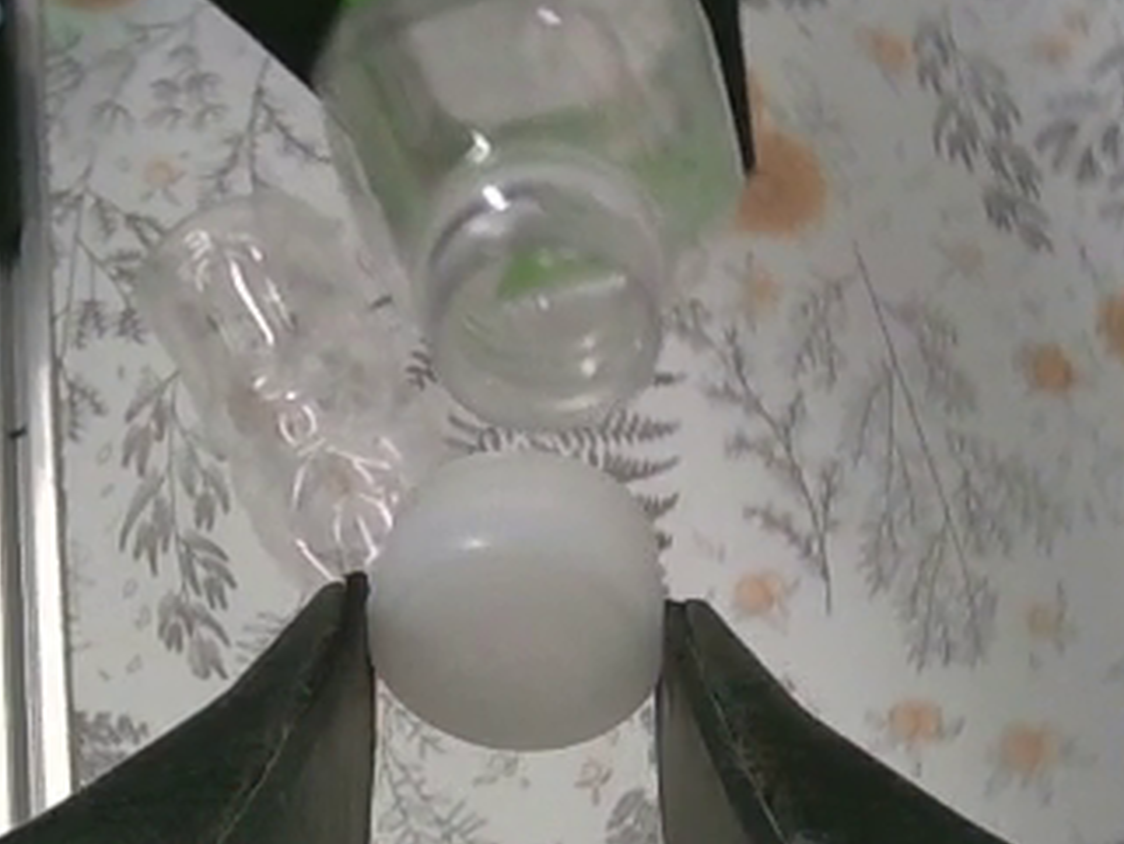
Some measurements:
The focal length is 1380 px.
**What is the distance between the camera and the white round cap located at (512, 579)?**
13.8 centimeters

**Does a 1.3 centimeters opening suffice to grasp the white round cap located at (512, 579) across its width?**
No

